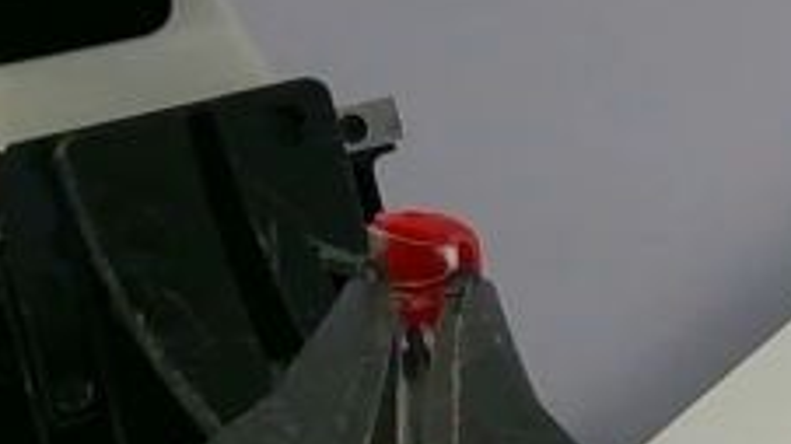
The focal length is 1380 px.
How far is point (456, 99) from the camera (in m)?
0.790
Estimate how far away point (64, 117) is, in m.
0.254
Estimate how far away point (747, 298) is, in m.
0.840
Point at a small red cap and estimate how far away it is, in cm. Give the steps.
Position in the image: (425, 249)
Endpoints: (389, 278), (479, 238)
Span in the image = √((479 - 389)² + (278 - 238)²) = 98 px
Physical span ≈ 1.1 cm
Depth = focal length · physical span / span in the image = 1380 · 1.1 / 98 = 15.5 cm
